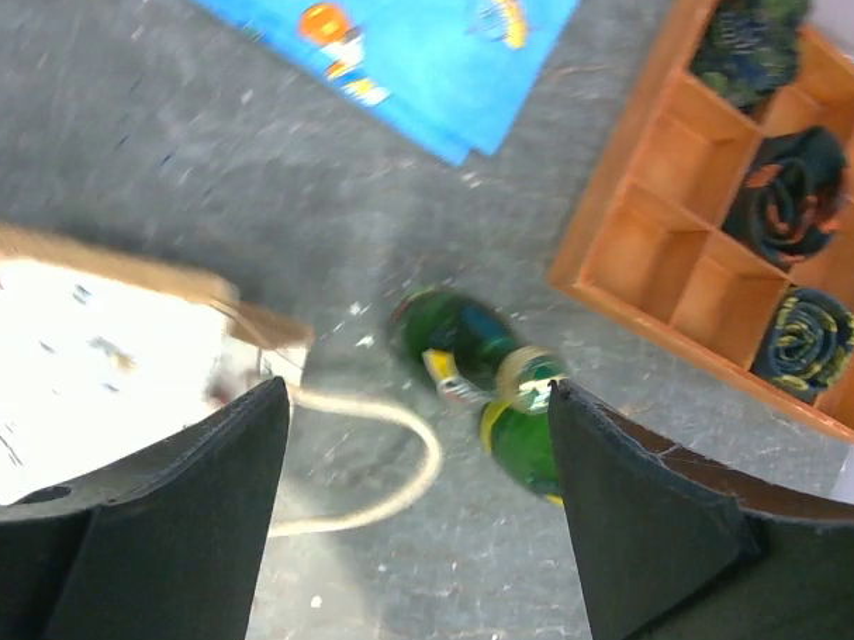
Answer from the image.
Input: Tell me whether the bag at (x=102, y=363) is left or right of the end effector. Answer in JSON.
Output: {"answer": "left"}
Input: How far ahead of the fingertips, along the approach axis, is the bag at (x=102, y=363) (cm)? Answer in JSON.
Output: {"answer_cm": 4.8}
